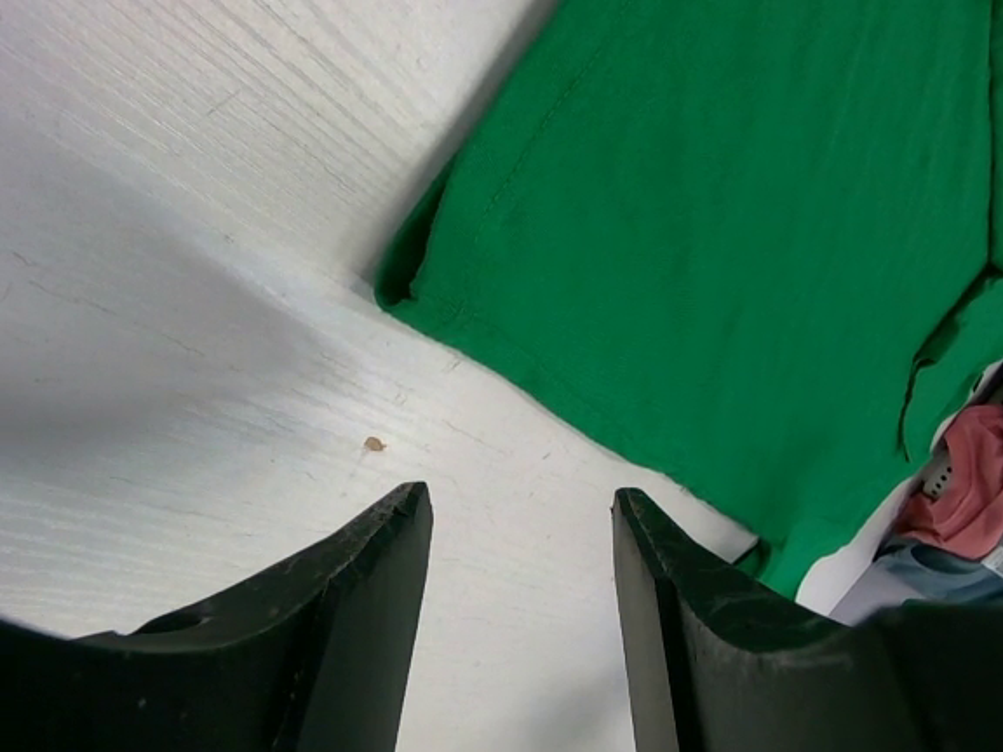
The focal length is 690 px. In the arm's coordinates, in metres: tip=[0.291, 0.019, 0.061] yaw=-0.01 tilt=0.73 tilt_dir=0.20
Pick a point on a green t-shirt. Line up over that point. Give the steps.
Green t-shirt: at (749, 234)
Where the gripper would land: (408, 399)
Gap right in the picture ≈ 0.131 m
Gap up in the picture ≈ 0.005 m
Picture right, in the arm's axes = (cos(yaw), sin(yaw)) = (cos(-0.01), sin(-0.01)) = (1.000, -0.010)
Picture up, in the arm's axes = (-sin(yaw), cos(yaw)) = (0.010, 1.000)
Move = gap right * picture right + gap up * picture up = 0.131 * (1.000, -0.010) + 0.005 * (0.010, 1.000) = (0.131, 0.004) m
Goal = tip + move = (0.291, 0.019) + (0.131, 0.004) = (0.422, 0.023) m
Length of the move = sqrt(0.131^2 + 0.004^2) = 0.131 m
Lined up to begin with (within 0.02 m)? 0.131 >= 0.02, so no
